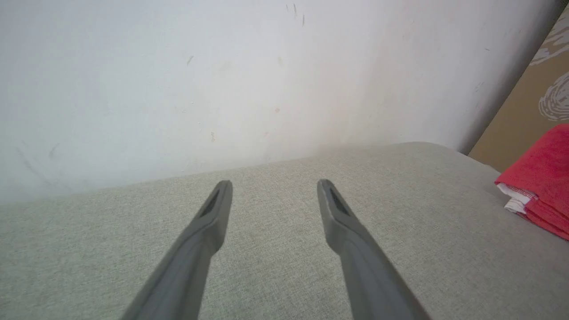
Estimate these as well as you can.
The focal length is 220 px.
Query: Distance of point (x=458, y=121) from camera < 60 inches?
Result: yes
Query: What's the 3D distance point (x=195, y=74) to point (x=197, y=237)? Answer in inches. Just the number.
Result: 12.4
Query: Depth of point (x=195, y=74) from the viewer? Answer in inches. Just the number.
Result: 13.0
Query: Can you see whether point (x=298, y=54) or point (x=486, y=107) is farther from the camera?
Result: point (x=486, y=107)
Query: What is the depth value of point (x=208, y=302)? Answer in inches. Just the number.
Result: 5.9
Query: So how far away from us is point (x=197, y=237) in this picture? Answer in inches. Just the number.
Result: 2.8
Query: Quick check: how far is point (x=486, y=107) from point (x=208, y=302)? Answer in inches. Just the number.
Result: 43.8
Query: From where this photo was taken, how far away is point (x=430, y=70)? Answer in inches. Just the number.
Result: 22.1
